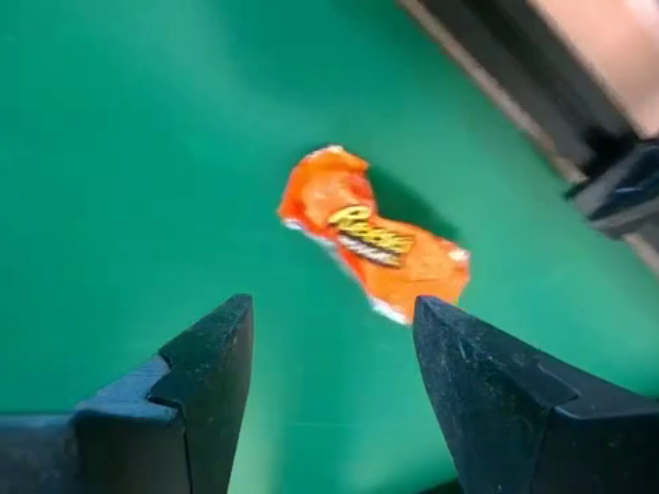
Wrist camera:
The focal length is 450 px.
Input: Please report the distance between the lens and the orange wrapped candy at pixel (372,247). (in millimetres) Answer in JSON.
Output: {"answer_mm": 156}
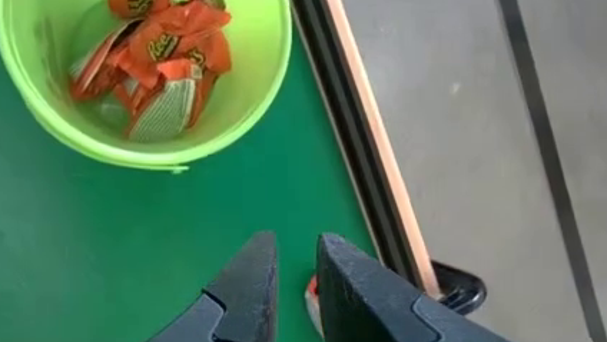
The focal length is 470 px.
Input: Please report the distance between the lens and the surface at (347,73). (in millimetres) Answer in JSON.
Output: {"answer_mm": 386}
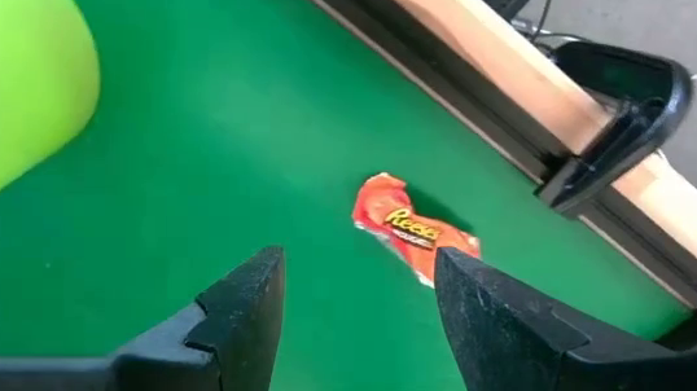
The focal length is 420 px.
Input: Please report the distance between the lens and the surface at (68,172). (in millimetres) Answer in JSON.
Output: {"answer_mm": 246}
